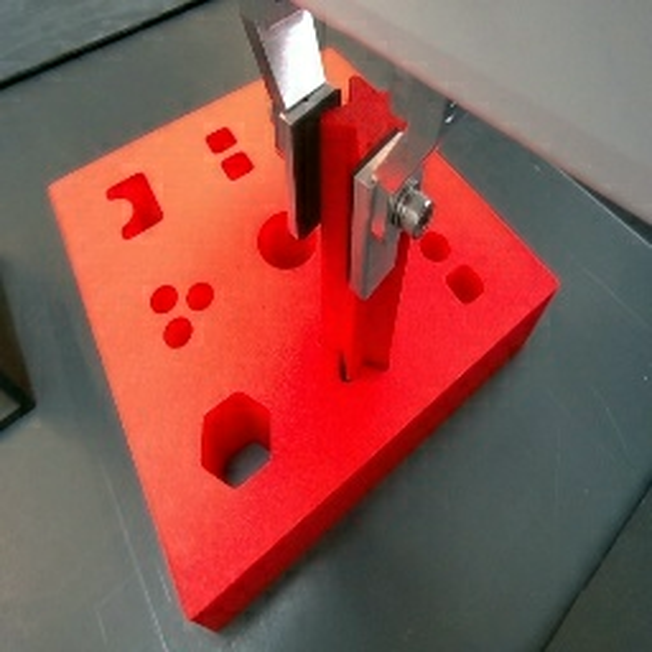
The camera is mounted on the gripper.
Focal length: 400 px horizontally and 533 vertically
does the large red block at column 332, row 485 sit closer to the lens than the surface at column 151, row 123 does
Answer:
yes
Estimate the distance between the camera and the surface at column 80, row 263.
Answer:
Looks like 22.6 centimetres.
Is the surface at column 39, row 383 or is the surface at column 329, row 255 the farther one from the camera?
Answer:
The surface at column 39, row 383 is further.
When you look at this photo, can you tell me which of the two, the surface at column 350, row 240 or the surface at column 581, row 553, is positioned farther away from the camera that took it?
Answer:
The surface at column 581, row 553 is deeper.
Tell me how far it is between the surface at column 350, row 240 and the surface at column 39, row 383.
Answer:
Close to 22.2 centimetres.
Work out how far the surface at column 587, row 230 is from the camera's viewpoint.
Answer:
Maybe 30.5 centimetres.
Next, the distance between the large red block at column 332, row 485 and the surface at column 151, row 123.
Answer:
About 31.3 centimetres.
